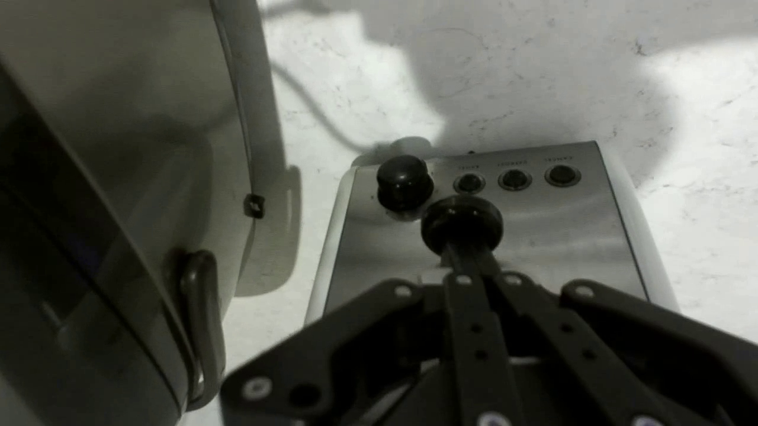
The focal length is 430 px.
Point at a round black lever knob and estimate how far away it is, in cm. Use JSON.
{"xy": [462, 217], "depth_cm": 16.5}
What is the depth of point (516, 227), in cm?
19.5
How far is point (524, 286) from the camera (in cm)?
12.4
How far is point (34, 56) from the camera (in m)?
0.097
